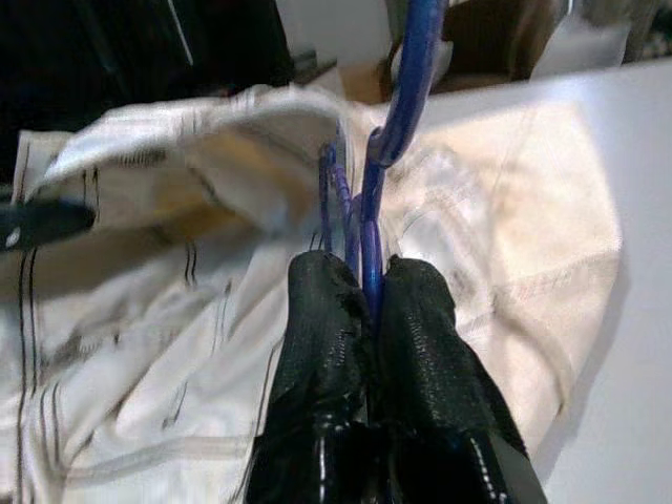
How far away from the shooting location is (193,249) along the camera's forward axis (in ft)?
0.992

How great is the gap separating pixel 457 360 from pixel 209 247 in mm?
264

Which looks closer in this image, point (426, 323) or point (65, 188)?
point (426, 323)

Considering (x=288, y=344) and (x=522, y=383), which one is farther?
(x=522, y=383)

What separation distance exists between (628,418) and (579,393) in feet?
0.066

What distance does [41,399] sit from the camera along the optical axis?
0.250m

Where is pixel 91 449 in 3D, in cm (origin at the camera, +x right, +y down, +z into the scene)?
(-13.8, 11.3, 23.3)

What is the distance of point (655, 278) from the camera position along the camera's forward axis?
24.5 cm

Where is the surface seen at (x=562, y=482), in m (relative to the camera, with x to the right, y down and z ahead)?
(0.088, 0.094, 0.168)

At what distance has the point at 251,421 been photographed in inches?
8.79

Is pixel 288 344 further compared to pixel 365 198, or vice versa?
pixel 365 198

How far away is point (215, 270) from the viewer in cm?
29.9

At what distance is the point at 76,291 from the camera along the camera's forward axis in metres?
0.280

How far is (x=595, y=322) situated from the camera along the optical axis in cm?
22.8

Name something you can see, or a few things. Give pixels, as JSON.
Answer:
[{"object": "blue wire", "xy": [404, 96]}]

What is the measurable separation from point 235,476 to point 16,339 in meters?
0.176

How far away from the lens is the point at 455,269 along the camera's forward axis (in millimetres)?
255

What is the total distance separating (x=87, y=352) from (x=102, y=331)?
0.016 meters
